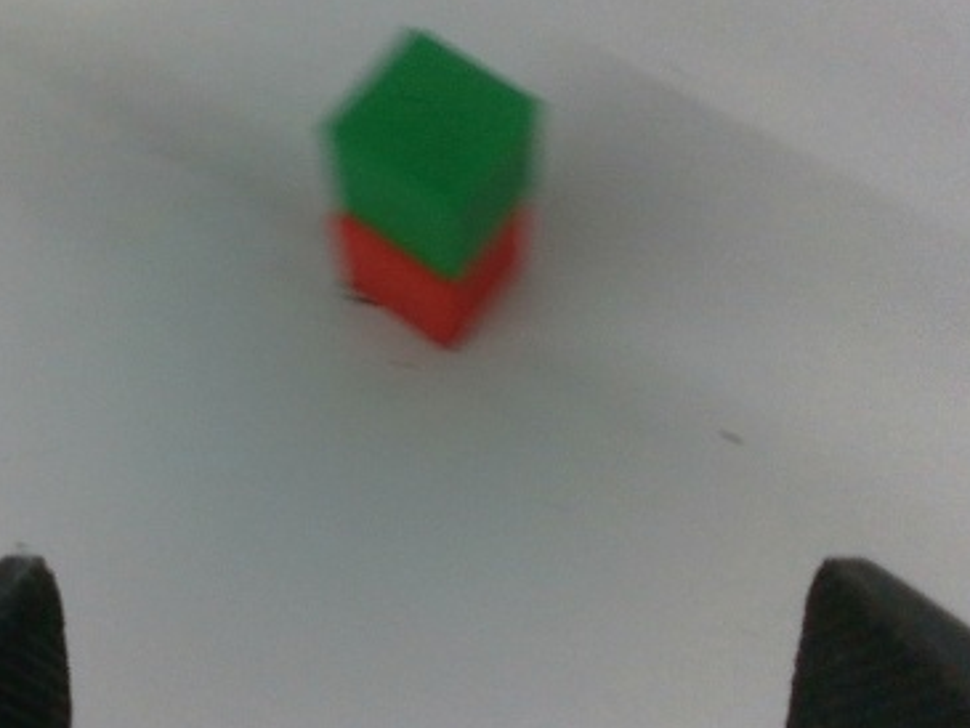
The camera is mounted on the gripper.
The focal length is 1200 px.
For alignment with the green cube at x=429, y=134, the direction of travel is right.
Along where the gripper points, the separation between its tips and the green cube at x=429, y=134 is 271 millimeters.
